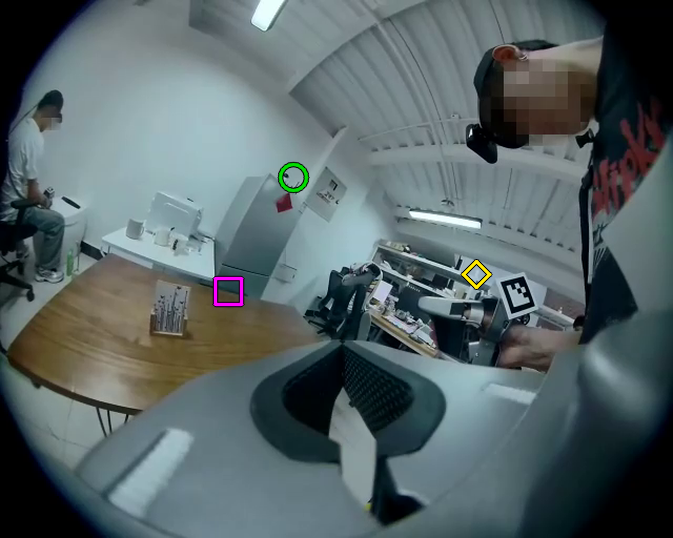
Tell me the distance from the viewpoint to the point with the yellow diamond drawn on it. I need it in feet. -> 6.7
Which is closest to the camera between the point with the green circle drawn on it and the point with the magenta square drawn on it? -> point with the magenta square drawn on it
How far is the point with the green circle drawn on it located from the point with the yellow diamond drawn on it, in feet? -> 9.9
